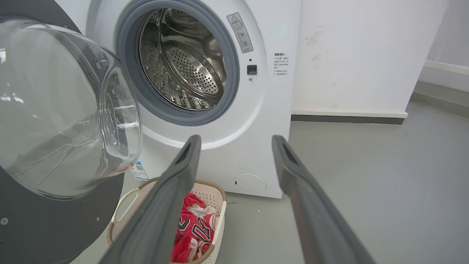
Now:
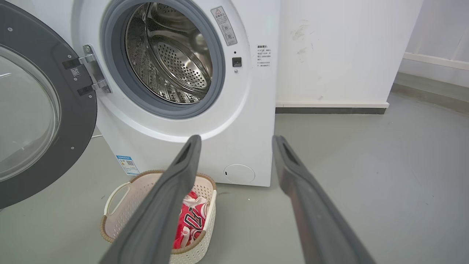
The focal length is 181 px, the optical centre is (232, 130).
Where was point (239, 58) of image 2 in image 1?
[255, 66]
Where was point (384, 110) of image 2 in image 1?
[403, 120]
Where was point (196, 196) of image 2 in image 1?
[205, 205]
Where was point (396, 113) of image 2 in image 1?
[414, 124]
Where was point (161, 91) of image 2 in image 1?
[172, 96]
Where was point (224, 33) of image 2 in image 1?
[240, 40]
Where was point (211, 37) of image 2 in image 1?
[226, 43]
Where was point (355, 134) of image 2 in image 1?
[372, 145]
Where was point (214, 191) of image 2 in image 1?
[224, 202]
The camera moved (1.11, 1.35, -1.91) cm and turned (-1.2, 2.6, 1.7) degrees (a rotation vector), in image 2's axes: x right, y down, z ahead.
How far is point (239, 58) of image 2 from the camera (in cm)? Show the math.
Match in image 1: (255, 66)
Lens distortion: small
Without the rotation = (255, 66) rotated by (1.2, -2.6, -1.7) degrees = (245, 61)
Shift in x = 245 - 239 = 6 px, too small to triangulate
Depth ≈ 43.4 cm
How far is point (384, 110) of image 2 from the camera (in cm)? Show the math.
Match in image 1: (403, 120)
Lens distortion: too large to triangulate
Depth ≈ 103.0 cm
